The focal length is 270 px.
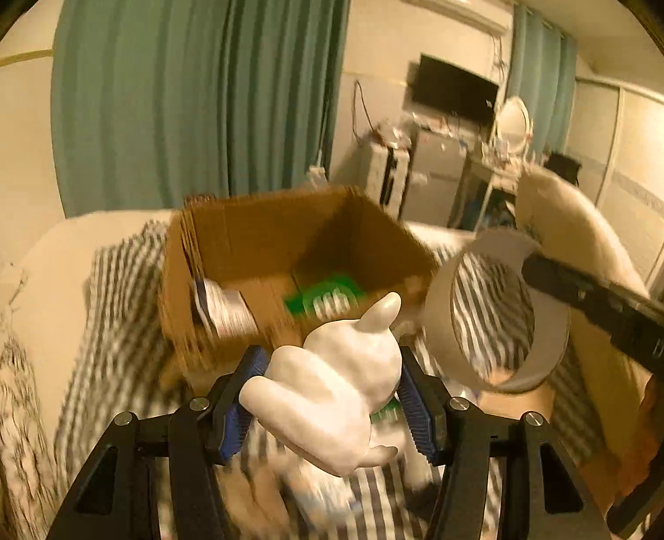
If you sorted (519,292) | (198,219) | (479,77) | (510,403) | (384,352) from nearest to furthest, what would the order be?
1. (384,352)
2. (510,403)
3. (198,219)
4. (519,292)
5. (479,77)

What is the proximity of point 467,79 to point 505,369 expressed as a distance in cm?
223.5

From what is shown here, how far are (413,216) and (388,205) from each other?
0.717 ft

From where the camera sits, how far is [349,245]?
17.60 inches

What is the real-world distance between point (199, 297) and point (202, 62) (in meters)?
1.914

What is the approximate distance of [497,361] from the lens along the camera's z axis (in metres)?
0.340

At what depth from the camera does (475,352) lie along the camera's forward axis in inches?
14.21

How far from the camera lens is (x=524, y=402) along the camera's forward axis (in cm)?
25.2

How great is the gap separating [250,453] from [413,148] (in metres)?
1.889

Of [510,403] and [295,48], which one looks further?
[295,48]

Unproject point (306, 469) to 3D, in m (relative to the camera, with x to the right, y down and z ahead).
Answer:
(-0.024, 0.189, 0.208)

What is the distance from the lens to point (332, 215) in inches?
17.54

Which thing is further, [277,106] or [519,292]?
[277,106]

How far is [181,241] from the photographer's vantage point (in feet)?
1.062

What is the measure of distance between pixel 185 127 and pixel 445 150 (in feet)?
5.739

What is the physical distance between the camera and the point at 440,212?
6.299 feet

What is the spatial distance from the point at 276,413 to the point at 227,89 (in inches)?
92.32

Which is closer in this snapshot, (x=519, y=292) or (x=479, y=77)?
(x=519, y=292)

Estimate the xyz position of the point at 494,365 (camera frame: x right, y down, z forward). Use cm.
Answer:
(24.2, 13.9, 33.4)

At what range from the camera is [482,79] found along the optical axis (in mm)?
1548

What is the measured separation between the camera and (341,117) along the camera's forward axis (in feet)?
6.181

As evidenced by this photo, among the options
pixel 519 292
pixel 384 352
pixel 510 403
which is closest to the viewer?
pixel 384 352

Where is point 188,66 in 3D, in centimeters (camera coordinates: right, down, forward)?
(-87.3, -126.6, 114.1)
